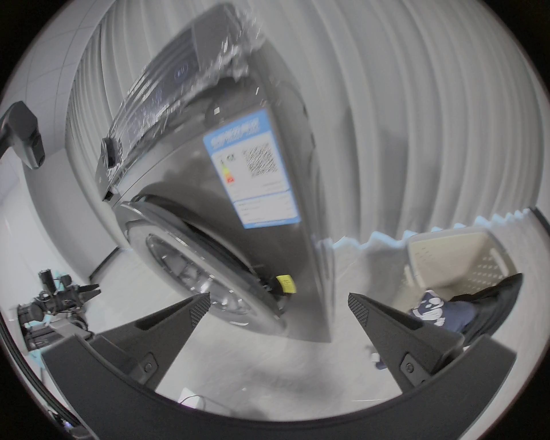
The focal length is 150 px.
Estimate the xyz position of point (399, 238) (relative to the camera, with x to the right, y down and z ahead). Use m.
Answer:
(0.715, 0.107, 0.704)

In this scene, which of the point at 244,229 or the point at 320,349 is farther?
the point at 320,349

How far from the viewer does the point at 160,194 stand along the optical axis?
0.19 meters

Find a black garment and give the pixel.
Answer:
[496, 301]

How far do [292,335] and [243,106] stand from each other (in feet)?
2.09

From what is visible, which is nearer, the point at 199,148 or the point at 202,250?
the point at 199,148

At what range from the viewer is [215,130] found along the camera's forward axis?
0.12m

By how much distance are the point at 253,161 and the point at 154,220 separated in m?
0.14

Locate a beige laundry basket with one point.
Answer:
[459,257]

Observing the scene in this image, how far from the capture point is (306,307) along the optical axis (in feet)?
0.90

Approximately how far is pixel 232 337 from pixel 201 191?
75.0 cm

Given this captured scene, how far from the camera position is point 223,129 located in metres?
0.12

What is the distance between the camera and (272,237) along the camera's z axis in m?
0.18

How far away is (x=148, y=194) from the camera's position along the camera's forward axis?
0.668 feet

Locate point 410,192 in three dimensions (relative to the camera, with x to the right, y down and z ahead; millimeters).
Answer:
(627, -128, 541)

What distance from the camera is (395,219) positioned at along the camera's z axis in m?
0.67

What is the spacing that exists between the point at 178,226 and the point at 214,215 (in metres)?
0.05

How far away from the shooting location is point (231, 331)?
622 mm

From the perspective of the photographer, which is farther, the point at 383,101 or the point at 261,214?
the point at 383,101
